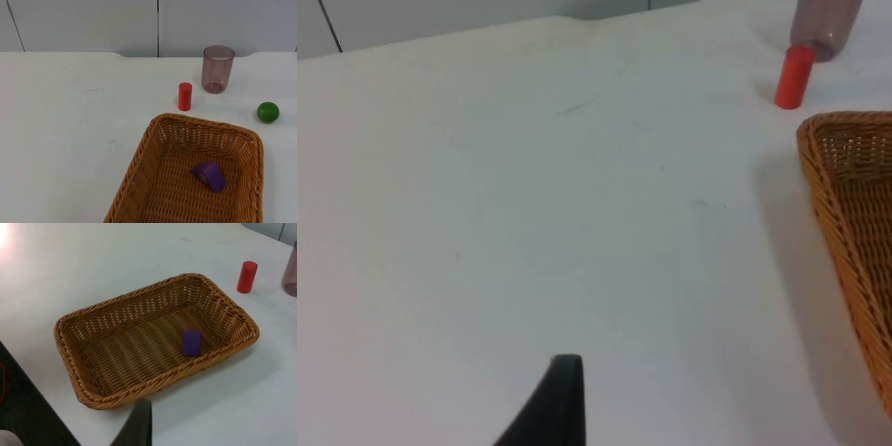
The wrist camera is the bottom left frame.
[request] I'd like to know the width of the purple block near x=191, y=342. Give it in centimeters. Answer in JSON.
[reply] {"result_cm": 2.9}
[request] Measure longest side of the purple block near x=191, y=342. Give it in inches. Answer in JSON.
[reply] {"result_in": 1.7}
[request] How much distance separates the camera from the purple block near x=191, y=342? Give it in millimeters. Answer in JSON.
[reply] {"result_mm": 469}
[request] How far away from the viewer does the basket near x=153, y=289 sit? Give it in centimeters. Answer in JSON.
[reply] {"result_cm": 52.1}
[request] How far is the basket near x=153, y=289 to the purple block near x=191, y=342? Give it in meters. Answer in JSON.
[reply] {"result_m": 0.126}
